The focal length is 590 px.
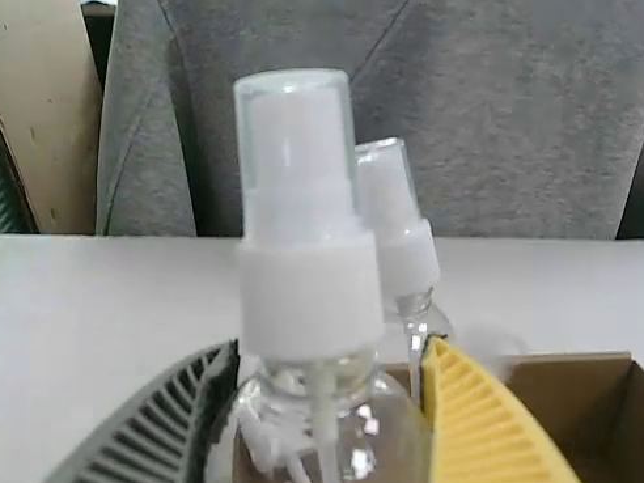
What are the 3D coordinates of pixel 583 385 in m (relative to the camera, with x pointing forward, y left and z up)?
(0.248, -0.107, -0.059)

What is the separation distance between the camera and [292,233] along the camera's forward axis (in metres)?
0.091

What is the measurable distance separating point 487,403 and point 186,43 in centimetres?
33.3

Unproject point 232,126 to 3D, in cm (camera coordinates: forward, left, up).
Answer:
(39.7, 6.1, 7.8)

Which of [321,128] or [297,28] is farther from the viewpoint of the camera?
[297,28]

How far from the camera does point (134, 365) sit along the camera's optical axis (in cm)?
30.3

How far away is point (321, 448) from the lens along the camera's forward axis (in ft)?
0.313

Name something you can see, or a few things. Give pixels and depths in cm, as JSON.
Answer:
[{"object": "held spray bottle", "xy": [303, 309], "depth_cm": 9.2}, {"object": "cardboard box", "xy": [617, 426], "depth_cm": 25.0}]

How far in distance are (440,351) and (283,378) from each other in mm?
37

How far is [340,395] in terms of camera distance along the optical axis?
0.319 ft

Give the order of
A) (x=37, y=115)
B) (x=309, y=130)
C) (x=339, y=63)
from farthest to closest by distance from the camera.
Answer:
1. (x=37, y=115)
2. (x=339, y=63)
3. (x=309, y=130)

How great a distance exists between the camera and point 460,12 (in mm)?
341

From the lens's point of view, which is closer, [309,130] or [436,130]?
[309,130]

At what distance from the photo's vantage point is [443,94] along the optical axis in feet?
1.204

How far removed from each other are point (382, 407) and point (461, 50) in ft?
0.976

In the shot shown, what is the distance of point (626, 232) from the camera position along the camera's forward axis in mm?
449

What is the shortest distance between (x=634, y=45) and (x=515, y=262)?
0.148m

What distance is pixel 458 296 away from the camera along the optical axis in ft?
1.183
